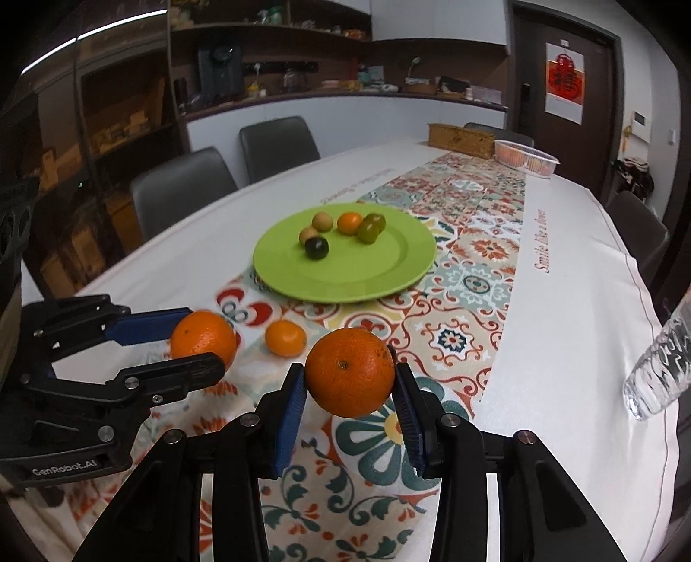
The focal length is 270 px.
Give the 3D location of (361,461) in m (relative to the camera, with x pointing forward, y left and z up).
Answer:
(0.150, -0.008, -0.106)

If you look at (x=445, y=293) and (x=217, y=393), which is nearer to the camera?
(x=217, y=393)

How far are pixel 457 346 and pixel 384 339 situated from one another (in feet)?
0.209

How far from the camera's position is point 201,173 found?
75.2 cm

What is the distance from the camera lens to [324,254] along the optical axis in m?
0.305

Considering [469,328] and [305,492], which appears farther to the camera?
[469,328]

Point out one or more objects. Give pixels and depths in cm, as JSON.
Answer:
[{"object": "small orange", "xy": [285, 337], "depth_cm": 20.1}]

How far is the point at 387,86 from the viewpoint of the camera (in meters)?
1.610

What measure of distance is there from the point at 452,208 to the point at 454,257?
161 millimetres

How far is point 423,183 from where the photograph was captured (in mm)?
532

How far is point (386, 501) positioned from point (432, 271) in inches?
9.31

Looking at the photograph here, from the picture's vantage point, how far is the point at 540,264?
30.0 cm

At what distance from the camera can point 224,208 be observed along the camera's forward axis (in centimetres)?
48.5

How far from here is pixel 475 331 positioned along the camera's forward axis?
8.85 inches

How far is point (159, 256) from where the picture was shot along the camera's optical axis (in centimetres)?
36.7

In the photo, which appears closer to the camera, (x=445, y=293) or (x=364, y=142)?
(x=445, y=293)

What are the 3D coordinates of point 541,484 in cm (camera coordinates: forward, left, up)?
(4.5, -5.3, -5.1)

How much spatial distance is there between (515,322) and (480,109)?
1862 mm
